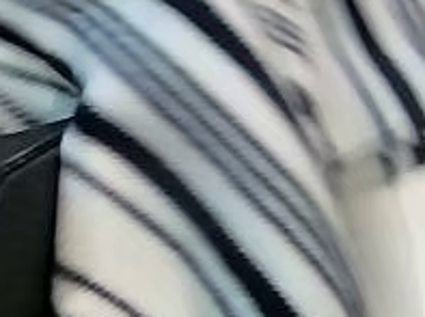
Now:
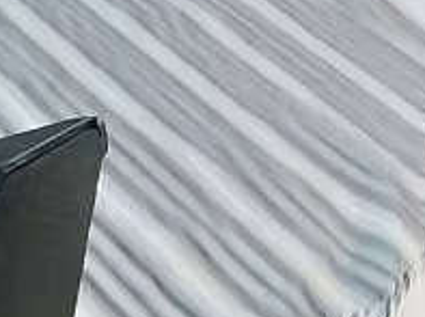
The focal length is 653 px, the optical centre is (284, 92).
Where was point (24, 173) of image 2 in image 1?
on the gripper
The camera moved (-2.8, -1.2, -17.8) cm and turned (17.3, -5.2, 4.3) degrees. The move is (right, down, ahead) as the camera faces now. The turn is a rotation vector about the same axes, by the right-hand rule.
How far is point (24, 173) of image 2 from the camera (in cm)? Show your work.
Match in image 1: it moves with the camera, so can't triangulate
Estimated depth ≈ 7.6 cm
